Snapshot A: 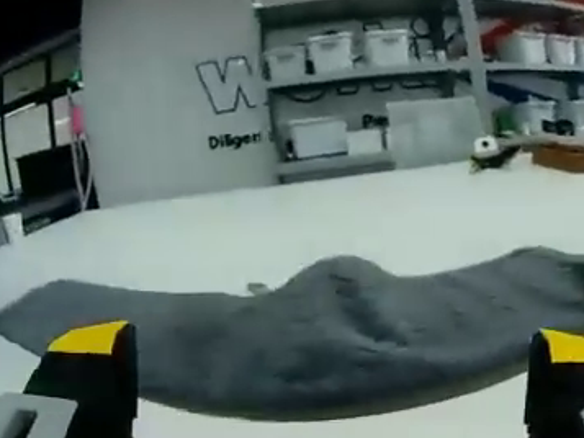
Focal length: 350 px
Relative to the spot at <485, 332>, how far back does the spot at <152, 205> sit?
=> I'd say 93.6 centimetres.
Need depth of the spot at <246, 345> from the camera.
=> Looks like 29.3 centimetres.
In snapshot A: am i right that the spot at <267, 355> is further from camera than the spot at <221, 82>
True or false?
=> False.
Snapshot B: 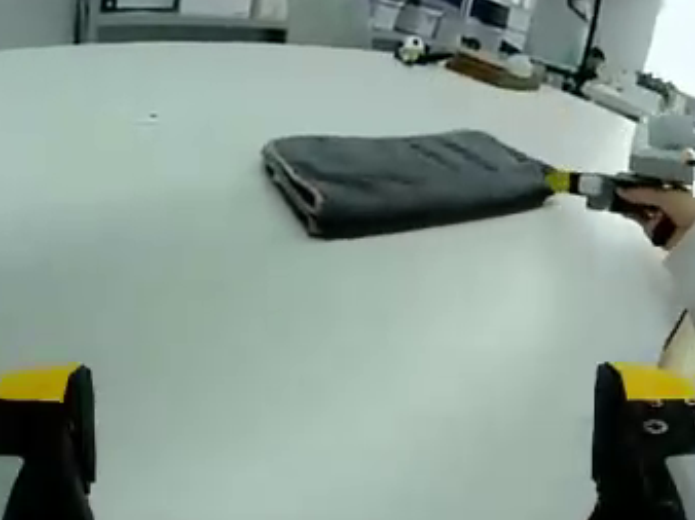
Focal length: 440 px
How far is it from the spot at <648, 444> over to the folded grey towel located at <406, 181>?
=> 36.2 centimetres
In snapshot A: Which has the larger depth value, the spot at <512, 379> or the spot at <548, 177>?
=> My answer is the spot at <548, 177>.
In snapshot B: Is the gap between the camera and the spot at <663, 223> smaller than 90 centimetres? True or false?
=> True.
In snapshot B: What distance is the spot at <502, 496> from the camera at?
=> It's roughly 18.9 centimetres from the lens.
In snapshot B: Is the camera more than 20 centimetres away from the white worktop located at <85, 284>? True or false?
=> True.
